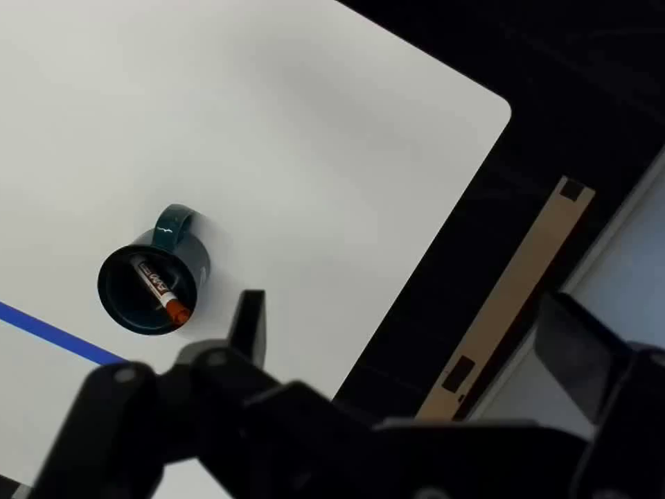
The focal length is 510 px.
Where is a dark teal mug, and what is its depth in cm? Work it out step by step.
Position in the image: (169, 247)
Edges: (133, 241), (191, 310)
Span in the image = sqrt((191 - 133)**2 + (310 - 241)**2) = 90 px
Physical span ~ 9.3 cm
Depth = focal length * physical span / span in the image = 510 * 9.3 / 90 = 52.7 cm
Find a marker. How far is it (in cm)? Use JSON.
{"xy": [178, 312], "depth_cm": 52.3}
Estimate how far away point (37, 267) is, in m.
0.622
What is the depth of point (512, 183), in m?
1.408
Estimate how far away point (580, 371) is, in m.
0.134
